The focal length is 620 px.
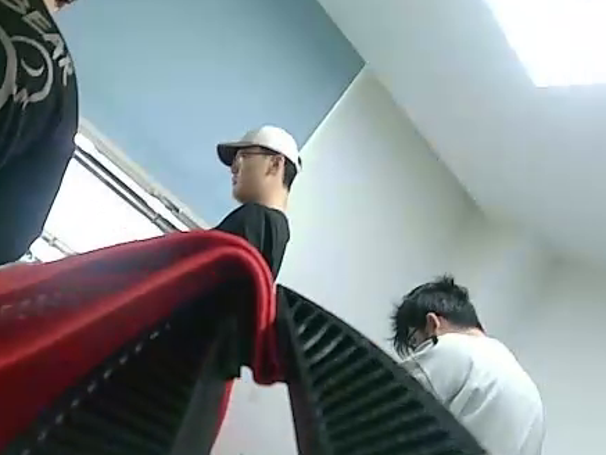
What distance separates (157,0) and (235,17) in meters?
0.363

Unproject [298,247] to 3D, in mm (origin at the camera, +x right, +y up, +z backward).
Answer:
(-22, -105, -3284)

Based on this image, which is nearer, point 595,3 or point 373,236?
point 595,3

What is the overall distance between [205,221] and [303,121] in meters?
0.702

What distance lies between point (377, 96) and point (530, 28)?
4.299 feet

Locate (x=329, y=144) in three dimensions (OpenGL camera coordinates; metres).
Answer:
(0.139, 0.436, -3.286)

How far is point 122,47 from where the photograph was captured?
262.1cm

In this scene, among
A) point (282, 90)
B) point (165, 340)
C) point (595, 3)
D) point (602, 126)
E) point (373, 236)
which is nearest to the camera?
point (165, 340)

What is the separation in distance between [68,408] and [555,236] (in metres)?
3.655

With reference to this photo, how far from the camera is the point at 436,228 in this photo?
3.704 metres

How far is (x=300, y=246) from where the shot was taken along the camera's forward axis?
3.288 metres

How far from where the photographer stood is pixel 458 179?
355.4cm

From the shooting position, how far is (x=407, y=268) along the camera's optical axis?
3.633 m

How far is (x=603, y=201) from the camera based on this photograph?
9.753ft

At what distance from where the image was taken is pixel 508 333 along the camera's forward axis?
3.601m

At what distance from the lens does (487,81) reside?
2.763m

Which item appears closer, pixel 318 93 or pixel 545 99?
pixel 545 99

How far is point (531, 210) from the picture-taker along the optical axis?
133.34 inches

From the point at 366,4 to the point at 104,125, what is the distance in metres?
1.290

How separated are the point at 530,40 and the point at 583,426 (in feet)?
6.496

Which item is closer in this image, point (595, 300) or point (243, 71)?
point (243, 71)

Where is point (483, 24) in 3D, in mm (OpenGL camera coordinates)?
(728, 821, -2515)

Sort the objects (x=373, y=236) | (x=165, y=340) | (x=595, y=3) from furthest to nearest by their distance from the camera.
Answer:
(x=373, y=236) → (x=595, y=3) → (x=165, y=340)
